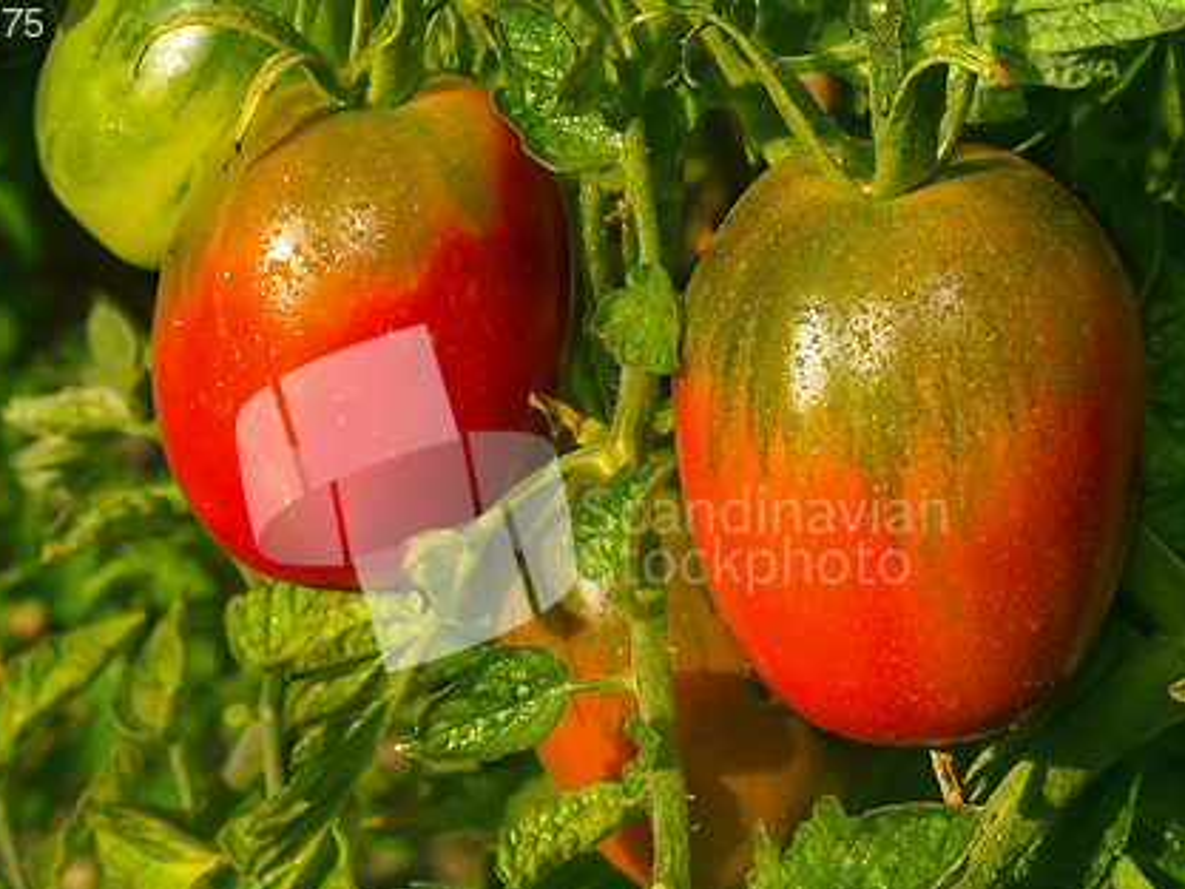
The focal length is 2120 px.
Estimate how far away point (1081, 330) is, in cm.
26.0
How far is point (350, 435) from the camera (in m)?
0.30
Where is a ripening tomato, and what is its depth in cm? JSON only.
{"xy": [913, 444], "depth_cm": 25.9}
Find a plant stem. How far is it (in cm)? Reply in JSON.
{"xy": [655, 606], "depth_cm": 28.7}
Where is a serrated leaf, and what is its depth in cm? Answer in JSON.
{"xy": [853, 881], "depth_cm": 26.8}
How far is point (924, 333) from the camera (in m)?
0.26
